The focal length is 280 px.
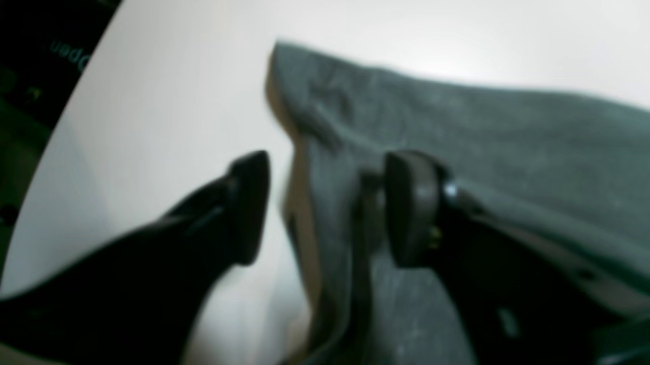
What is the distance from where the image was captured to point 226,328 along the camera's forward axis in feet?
0.499

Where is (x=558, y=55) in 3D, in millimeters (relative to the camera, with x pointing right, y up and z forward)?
(128, 73, 153)

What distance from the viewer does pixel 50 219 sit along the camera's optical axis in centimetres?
15.9

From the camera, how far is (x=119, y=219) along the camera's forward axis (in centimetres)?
15.7

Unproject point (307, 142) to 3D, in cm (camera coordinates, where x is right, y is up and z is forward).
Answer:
(-1.1, 2.1, 13.4)

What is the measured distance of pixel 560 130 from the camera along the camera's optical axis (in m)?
0.133

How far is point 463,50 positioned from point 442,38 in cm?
1.4

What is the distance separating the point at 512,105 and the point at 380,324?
12.3 centimetres

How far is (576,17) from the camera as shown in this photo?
0.154 metres

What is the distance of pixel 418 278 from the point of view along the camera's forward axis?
0.129m

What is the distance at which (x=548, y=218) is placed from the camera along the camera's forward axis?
0.440 ft

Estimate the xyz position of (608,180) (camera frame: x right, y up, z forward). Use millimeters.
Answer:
(134, 2, 131)

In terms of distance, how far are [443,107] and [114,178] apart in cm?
18.6

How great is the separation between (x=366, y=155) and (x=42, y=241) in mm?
194

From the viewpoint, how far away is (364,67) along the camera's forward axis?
5.59 inches

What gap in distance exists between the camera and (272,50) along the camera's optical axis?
160 mm

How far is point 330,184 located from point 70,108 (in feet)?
0.542

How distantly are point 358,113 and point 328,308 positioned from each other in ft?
0.313
